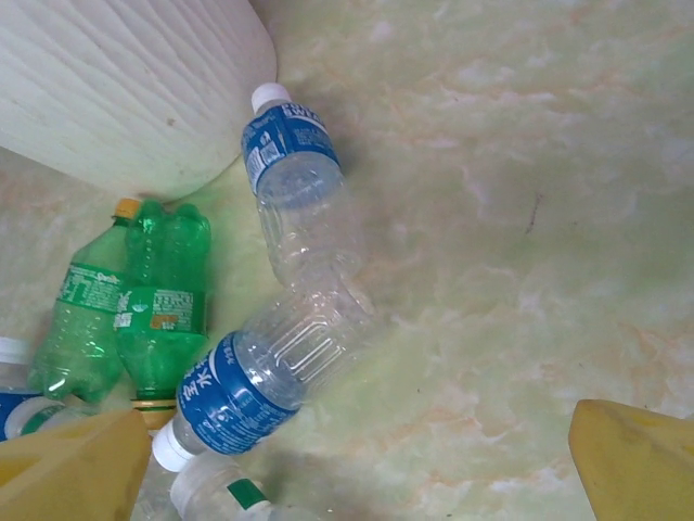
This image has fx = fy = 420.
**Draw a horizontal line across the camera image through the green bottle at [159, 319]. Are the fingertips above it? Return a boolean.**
False.

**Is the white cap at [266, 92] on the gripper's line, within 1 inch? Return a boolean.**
false

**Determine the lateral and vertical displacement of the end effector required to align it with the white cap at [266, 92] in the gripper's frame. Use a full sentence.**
The sideways and vertical offset from the gripper's axis to the white cap at [266, 92] is 6.5 centimetres to the left and 5.4 centimetres up.

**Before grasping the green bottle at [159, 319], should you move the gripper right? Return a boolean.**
false

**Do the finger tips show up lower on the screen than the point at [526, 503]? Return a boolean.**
False.

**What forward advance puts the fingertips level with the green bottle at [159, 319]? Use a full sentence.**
The approach depth from the fingertips to the green bottle at [159, 319] is about 17.2 centimetres.

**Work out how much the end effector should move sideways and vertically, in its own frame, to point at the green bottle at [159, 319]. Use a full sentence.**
The sideways and vertical offset from the gripper's axis to the green bottle at [159, 319] is 13.0 centimetres to the left and 8.2 centimetres down.

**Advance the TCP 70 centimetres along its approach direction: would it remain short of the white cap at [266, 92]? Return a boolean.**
false

